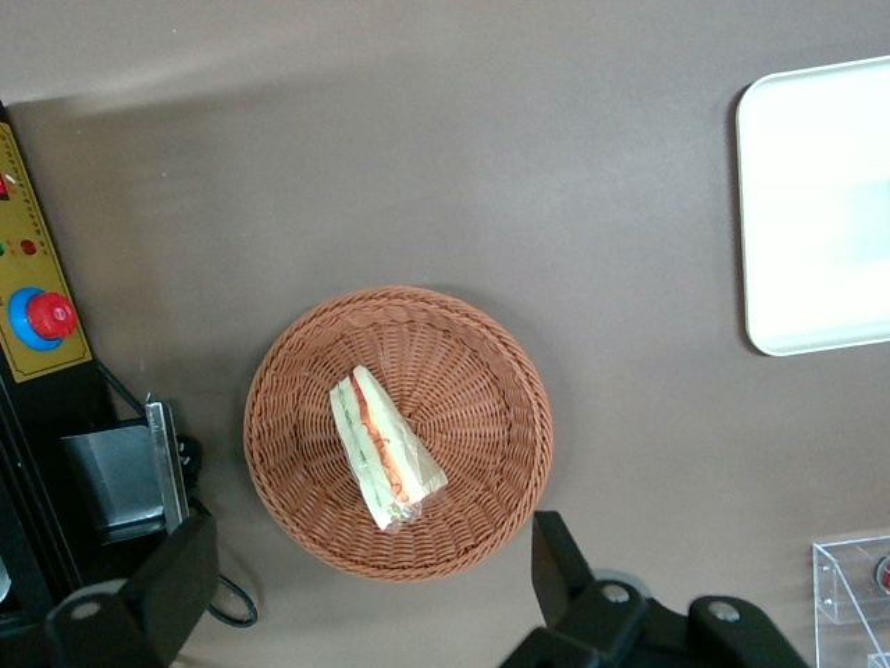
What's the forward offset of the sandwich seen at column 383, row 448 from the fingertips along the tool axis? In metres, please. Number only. 0.294
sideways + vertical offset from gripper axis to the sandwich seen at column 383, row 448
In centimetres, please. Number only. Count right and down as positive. [-4.3, 9.1]
